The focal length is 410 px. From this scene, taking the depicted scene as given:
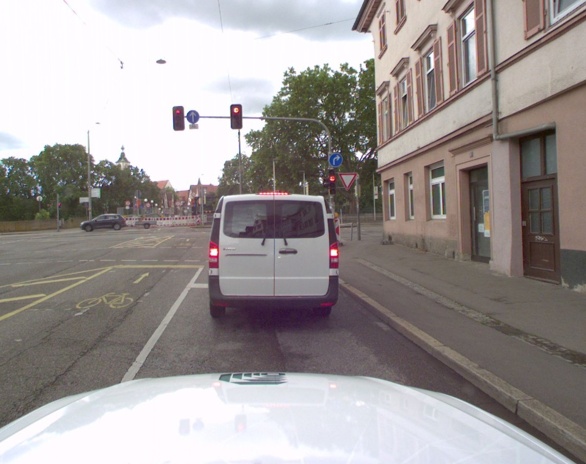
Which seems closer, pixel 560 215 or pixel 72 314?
pixel 72 314

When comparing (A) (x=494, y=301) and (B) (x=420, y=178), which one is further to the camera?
(B) (x=420, y=178)

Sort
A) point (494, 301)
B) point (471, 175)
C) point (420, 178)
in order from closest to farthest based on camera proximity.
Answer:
point (494, 301)
point (471, 175)
point (420, 178)

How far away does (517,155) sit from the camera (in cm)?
960

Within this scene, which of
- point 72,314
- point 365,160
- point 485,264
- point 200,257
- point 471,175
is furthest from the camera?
point 365,160

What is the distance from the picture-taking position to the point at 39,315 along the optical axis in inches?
236

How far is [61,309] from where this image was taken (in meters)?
6.42

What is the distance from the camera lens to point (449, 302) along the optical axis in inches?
289

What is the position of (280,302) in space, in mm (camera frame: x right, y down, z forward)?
(-218, 928, 5529)

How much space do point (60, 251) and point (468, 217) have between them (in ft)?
51.4

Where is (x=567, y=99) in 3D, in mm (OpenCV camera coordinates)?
(4878, -2381, 7922)

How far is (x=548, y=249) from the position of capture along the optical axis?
29.6 feet

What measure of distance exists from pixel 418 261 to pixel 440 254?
1.61 metres

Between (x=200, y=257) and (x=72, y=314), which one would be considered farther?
(x=200, y=257)

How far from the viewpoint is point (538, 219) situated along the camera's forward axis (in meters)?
9.29

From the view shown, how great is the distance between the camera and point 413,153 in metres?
15.2

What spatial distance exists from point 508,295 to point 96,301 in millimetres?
7388

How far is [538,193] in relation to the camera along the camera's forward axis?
30.2 ft

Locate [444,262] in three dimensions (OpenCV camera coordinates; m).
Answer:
(4.07, 0.81, 11.88)

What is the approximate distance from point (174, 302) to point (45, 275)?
5123 millimetres

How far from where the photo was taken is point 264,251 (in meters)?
5.57

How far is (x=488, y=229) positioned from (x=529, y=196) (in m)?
1.68

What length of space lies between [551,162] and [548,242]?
5.23 feet
